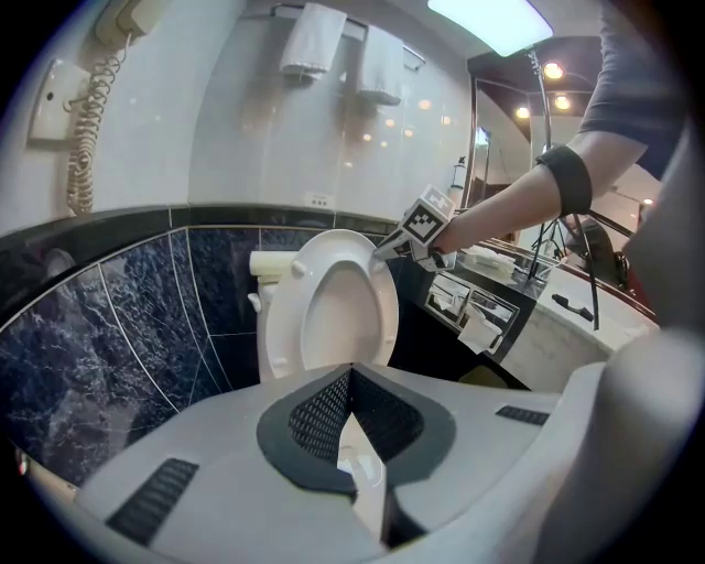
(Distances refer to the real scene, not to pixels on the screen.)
The spot at (x=267, y=300) lies at a distance from the spot at (x=253, y=314) of about 22.8 cm.
The depth of the spot at (x=239, y=266) is 48.2 cm.
The distance between the lens and the spot at (x=267, y=300) is 40.3 cm.
The spot at (x=401, y=174) and the spot at (x=239, y=266) are 67.5 cm apart.
Comparing the spot at (x=204, y=238) and the spot at (x=253, y=314), the more distant object is the spot at (x=253, y=314).
The photo places the spot at (x=455, y=291) at a depth of 51.5 cm.
The 3D distance between the spot at (x=455, y=291) and the spot at (x=204, y=238) comes to 82.5 cm.
